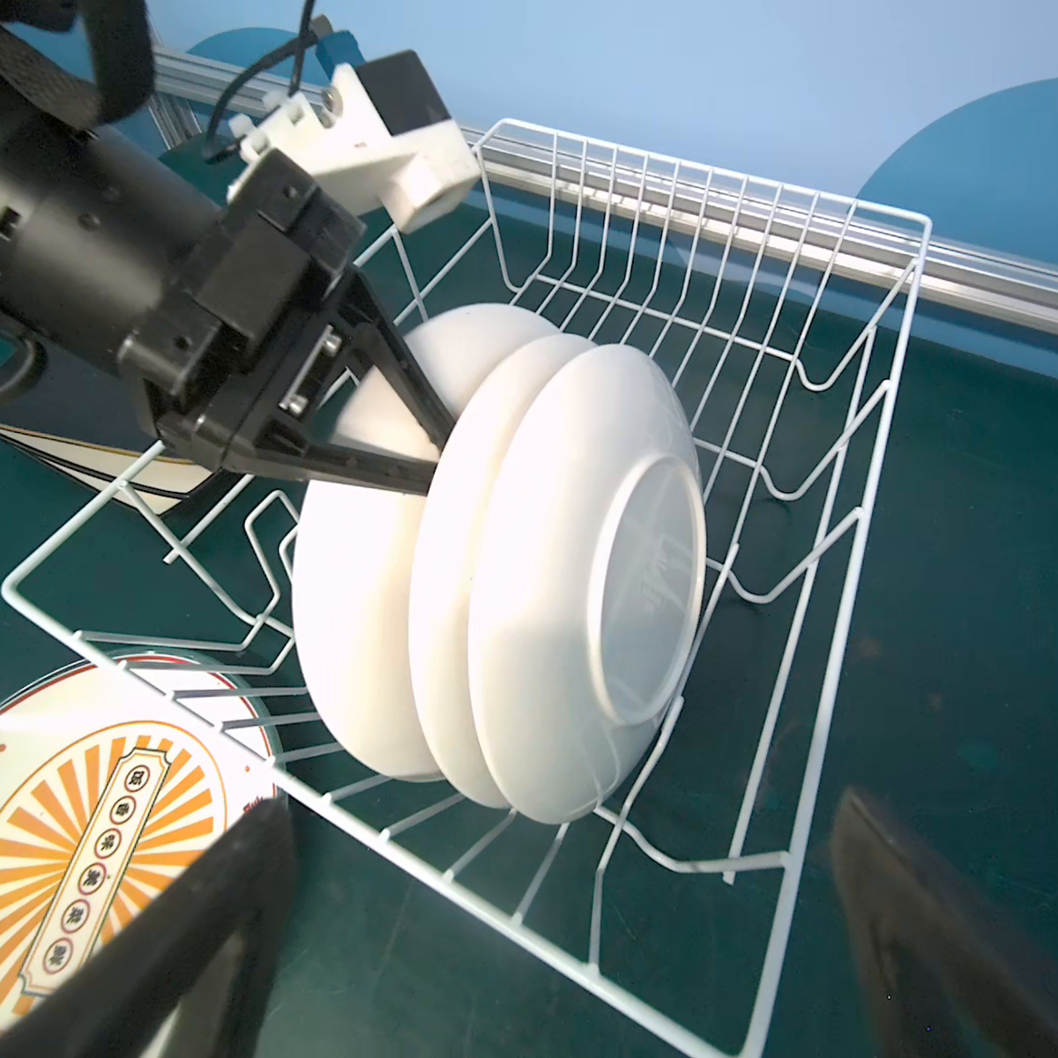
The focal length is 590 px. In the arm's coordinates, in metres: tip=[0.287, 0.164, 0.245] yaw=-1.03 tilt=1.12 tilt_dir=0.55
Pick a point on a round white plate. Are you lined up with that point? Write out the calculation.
Round white plate: pixel (589, 563)
Going straight down, the gripper lands at: (556, 919)
Gap right in the picture ≈ 0.015 m
Gap up in the picture ≈ 0.093 m
Picture right, in the arm's axes = (cos(yaw), sin(yaw)) = (cos(-1.03), sin(-1.03)) = (0.515, -0.857)
Picture up, in the arm's axes = (-sin(yaw), cos(yaw)) = (0.857, 0.515)
Move = gap right × picture right + gap up × picture up = 0.015 × (0.515, -0.857) + 0.093 × (0.857, 0.515) = (0.087, 0.035) m
New position = tip + move = (0.287, 0.164) + (0.087, 0.035) = (0.374, 0.199) m
Length of the move = √(0.087² + 0.035²) = 0.094 m
Lined up (within 0.02 m)? 0.094 ≥ 0.02, so no
